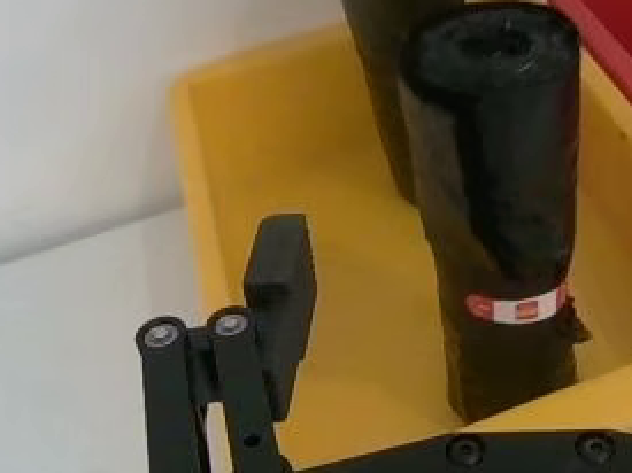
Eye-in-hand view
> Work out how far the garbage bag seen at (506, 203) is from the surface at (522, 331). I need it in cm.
The distance of the garbage bag seen at (506, 203) from the surface at (522, 331) is about 5.7 centimeters.
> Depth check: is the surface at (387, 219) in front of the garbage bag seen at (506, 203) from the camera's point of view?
No.
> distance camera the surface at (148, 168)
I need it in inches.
Along the camera's viewing axis, the surface at (148, 168) is 18.0 inches out.
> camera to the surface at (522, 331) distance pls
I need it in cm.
The surface at (522, 331) appears at a camera distance of 28.1 centimeters.
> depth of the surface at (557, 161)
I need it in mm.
The surface at (557, 161) has a depth from the camera of 240 millimeters.
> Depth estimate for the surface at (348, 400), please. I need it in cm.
Measured from the camera, the surface at (348, 400) is 35.9 centimeters away.
